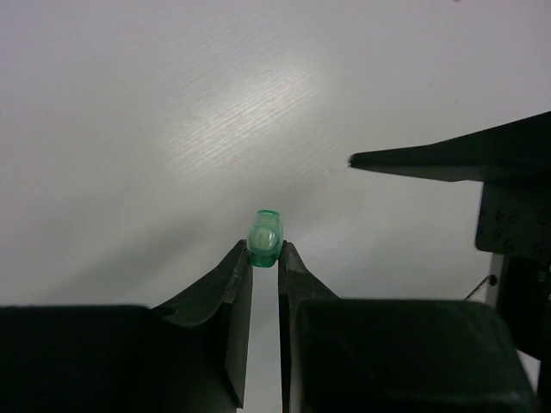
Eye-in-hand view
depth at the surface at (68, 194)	11.1in
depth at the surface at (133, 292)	12.1in
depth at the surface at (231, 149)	12.9in
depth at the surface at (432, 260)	17.0in
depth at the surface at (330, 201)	14.6in
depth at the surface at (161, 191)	12.1in
